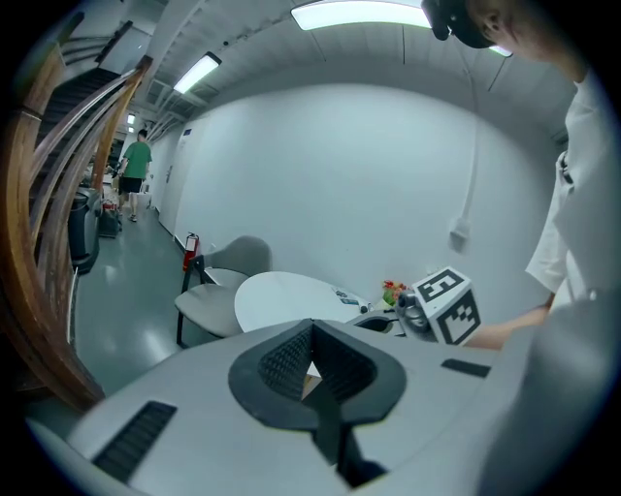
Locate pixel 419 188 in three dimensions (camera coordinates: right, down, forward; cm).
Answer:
(60.0, -31.9, 65.3)

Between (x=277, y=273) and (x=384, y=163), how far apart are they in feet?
2.804

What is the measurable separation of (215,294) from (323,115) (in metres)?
1.435

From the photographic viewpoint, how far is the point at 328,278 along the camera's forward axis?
87.8 centimetres

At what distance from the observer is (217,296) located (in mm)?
787

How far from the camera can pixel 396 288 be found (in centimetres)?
64.3

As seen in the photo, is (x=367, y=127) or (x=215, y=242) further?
(x=215, y=242)

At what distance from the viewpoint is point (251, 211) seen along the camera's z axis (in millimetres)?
1114

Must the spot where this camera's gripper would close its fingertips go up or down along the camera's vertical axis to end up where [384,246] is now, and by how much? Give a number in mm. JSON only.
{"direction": "up", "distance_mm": 55}

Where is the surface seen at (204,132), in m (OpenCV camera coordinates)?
(-1.529, -1.677, 1.523)

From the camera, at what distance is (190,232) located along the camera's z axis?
1.383m

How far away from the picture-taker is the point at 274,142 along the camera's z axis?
3.358 ft

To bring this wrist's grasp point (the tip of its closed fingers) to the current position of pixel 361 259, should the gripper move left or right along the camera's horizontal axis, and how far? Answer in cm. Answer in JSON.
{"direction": "right", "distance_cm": 28.7}

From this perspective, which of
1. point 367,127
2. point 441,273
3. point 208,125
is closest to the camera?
point 441,273

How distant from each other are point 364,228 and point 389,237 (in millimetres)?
148

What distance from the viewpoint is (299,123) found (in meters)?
0.930

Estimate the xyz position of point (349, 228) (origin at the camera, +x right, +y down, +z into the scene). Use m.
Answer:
(0.233, -0.108, 0.819)

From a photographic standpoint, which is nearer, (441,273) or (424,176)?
(441,273)

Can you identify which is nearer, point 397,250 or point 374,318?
point 374,318

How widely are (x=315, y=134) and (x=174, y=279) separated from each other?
6.370 ft

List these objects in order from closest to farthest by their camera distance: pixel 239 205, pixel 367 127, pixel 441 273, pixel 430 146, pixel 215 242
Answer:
pixel 441 273, pixel 430 146, pixel 367 127, pixel 239 205, pixel 215 242

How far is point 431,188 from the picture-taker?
2.053 ft

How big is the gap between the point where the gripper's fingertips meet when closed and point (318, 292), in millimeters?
607

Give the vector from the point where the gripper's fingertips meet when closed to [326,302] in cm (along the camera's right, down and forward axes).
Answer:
(6.9, 19.6, 51.3)

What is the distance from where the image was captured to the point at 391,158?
0.701 metres

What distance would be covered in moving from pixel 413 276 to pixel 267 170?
48.25 inches
